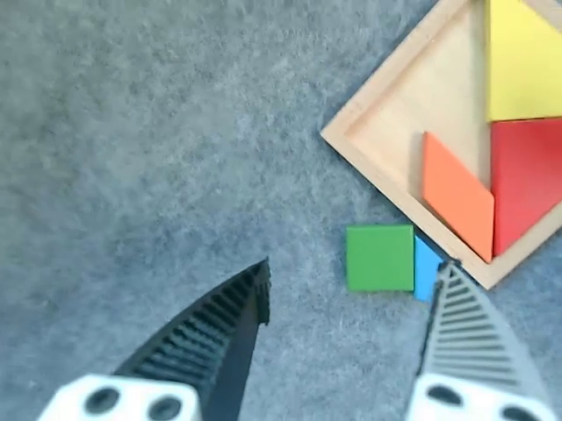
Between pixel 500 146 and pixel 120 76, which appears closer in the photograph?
pixel 500 146

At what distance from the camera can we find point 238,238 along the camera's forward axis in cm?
23.7

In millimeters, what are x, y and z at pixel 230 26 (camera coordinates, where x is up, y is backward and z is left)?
(106, -227, 28)

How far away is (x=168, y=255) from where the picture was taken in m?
0.246

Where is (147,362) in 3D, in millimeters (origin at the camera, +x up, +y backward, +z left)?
(-32, -84, 28)

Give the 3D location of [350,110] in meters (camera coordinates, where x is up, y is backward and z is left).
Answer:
(0.054, -0.212, -0.038)

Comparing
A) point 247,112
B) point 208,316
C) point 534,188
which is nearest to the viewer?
point 208,316

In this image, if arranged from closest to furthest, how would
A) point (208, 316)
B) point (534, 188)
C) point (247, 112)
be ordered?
point (208, 316) → point (534, 188) → point (247, 112)

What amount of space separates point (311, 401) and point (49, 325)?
0.180 meters

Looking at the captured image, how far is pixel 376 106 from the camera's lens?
0.214 m

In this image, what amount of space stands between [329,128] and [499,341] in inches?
5.90

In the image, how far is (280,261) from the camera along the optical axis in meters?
0.233

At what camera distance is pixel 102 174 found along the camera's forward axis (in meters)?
0.250

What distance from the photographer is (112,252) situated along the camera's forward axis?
0.253m

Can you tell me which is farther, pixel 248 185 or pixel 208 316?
pixel 248 185

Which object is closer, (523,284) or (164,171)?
(523,284)

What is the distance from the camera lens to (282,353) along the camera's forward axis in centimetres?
23.8

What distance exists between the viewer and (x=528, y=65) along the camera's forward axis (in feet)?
0.632

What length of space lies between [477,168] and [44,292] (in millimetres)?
277

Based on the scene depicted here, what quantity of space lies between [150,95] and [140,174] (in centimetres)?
4.9

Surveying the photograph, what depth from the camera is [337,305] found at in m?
0.229

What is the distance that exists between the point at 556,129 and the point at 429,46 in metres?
0.074

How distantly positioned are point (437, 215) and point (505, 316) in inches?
2.58
